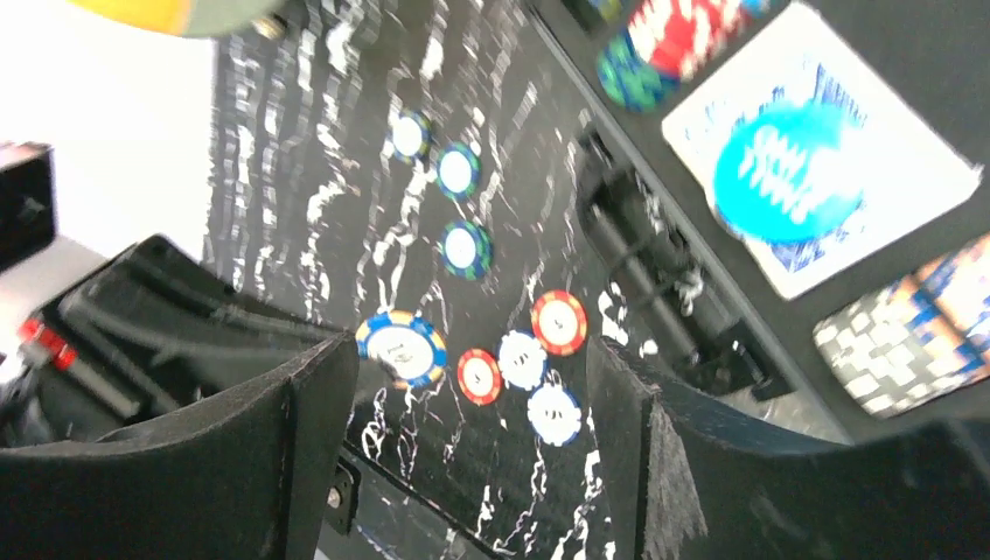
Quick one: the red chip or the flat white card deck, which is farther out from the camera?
the red chip
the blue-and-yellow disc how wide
2.8 centimetres
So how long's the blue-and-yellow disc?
4.0 centimetres
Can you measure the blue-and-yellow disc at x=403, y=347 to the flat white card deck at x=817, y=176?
16.9 centimetres
